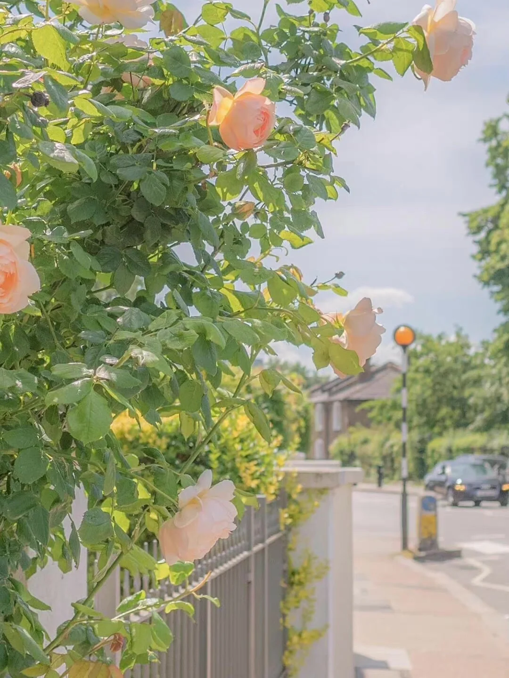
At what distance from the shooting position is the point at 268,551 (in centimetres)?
510

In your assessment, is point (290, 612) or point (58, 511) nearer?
point (58, 511)

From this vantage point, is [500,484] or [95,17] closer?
[95,17]

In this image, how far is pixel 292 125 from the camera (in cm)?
147

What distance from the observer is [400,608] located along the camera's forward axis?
10711 mm

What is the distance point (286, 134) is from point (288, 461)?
5.48 m

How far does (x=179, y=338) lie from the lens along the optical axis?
124 cm

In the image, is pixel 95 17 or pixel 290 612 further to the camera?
pixel 290 612

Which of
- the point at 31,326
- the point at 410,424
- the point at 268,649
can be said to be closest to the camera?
the point at 31,326

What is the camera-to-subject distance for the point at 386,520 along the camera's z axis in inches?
985

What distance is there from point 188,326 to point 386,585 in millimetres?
12142

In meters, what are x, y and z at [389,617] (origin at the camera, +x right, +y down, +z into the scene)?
(1.45, 2.98, 10.09)

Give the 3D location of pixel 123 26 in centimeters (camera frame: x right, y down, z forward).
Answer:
(-21, -49, 147)

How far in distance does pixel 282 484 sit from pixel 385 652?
314 centimetres

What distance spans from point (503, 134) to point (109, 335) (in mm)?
33438

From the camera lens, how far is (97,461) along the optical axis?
60.7 inches

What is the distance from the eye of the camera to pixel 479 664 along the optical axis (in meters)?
7.83

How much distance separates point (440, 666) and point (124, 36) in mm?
7134

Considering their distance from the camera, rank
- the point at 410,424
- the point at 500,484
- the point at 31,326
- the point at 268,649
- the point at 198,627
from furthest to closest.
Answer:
the point at 410,424 → the point at 500,484 → the point at 268,649 → the point at 198,627 → the point at 31,326

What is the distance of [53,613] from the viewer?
7.13ft

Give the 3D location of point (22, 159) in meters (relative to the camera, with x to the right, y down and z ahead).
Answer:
(-0.37, -0.29, 1.51)

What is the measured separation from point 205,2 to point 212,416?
2.56 ft

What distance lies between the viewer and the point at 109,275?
169cm
